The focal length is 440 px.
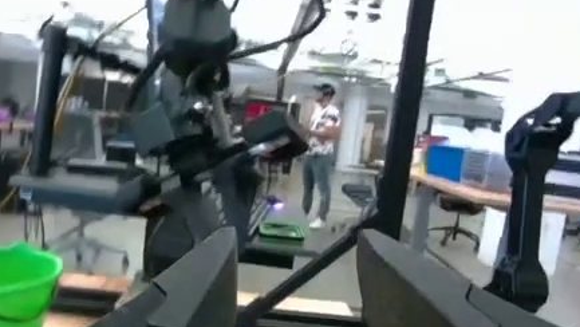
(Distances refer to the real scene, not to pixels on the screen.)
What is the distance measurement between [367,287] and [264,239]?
102.0 centimetres

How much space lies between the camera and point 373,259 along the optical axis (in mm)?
95

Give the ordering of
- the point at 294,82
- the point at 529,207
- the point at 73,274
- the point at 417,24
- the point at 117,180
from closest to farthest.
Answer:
the point at 417,24 → the point at 529,207 → the point at 73,274 → the point at 117,180 → the point at 294,82

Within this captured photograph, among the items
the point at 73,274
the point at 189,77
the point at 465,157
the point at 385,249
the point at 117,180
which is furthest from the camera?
the point at 465,157

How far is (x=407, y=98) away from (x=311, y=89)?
4445 mm

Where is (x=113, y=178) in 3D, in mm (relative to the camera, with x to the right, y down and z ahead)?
(-509, 44, 1212)

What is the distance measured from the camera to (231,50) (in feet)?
1.278

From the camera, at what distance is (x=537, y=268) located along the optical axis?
77.6 cm

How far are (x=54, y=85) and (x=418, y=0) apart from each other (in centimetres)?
89.7

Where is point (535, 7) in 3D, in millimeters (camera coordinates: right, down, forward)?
(2363, -1510, 4373)

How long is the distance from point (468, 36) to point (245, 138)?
480.3 cm

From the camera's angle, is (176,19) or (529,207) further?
(529,207)

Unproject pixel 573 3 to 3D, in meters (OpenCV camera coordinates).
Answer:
(2.688, -1.520, 4.315)

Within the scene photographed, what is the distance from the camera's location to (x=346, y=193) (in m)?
5.028

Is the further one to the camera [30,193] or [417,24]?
[30,193]

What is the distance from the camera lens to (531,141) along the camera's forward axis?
2.488 ft

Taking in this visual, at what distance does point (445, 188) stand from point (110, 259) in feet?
7.961

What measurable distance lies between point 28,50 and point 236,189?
17.839 ft

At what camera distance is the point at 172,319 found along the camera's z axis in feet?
0.199

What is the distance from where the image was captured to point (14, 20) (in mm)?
4655

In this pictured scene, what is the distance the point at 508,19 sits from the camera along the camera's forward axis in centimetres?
447.9

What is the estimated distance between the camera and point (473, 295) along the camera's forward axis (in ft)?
0.240
